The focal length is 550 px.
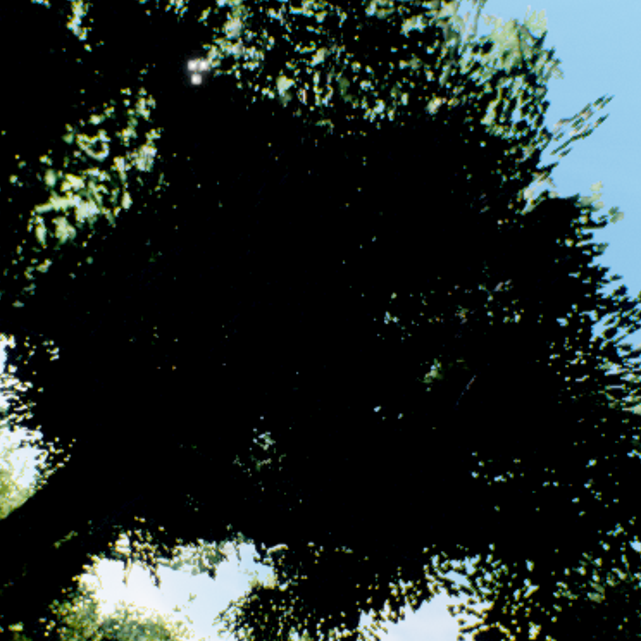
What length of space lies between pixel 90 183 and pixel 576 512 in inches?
663

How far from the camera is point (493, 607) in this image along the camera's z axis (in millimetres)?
17253

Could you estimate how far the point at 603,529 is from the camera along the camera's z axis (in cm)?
1674

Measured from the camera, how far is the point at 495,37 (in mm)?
21702

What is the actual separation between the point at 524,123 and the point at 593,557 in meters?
13.4

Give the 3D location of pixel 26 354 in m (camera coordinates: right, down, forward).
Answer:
(-10.84, 1.31, 19.61)

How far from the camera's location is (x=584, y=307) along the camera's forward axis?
18.1 m

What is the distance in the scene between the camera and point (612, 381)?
56.2 feet

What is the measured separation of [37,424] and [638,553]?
19.7 meters

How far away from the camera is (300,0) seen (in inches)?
533

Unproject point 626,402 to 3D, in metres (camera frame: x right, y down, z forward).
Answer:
(10.30, 2.93, 19.24)

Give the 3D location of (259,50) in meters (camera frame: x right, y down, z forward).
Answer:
(-1.90, -7.78, 17.66)

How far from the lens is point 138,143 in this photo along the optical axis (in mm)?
13630

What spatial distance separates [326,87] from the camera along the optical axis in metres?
17.6

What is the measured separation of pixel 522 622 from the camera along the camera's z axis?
1650cm
